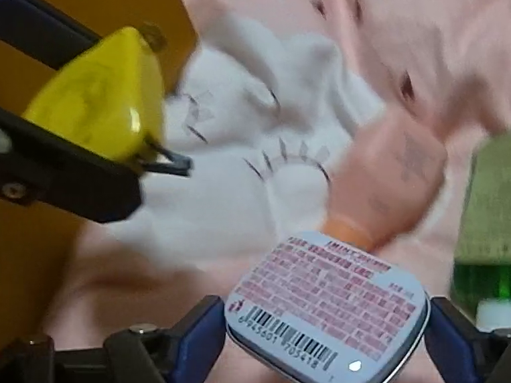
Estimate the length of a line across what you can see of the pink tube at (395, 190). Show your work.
Real size ≈ 4.7 cm
Endpoints: (343, 158), (428, 210)
Size in the image = sqrt((428 - 343)^2 + (210 - 158)^2) = 100 px
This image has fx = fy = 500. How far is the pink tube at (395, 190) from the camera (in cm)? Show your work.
Depth = focal length * real size / size in the image = 500 * 4.7 / 100 = 23.5 cm
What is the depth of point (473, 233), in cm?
20.4
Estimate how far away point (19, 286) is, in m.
0.183
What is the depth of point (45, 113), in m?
0.131
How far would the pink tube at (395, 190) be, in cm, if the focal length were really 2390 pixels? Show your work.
Depth = focal length * real size / size in the image = 2390 * 4.7 / 100 = 112.3 cm
